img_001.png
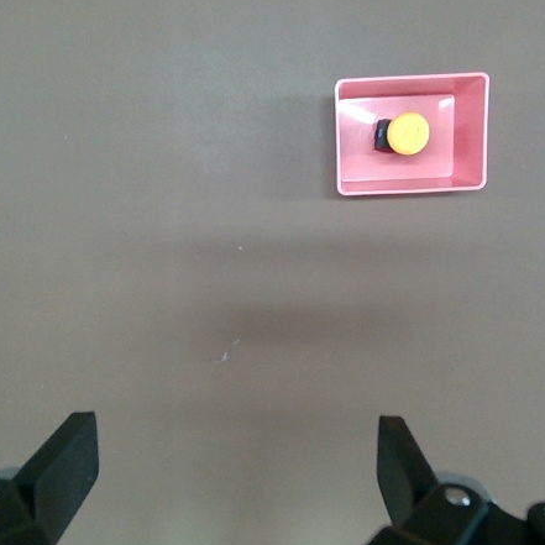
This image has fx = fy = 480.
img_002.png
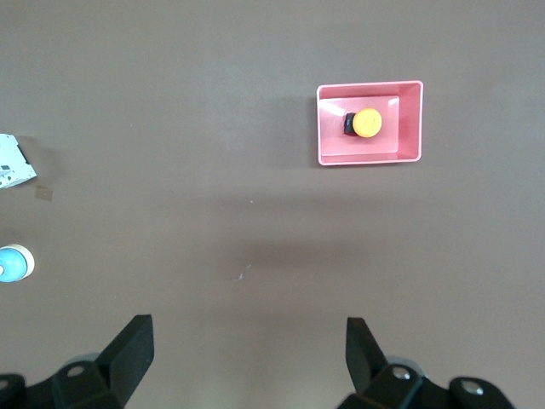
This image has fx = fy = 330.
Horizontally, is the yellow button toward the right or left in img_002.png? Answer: right
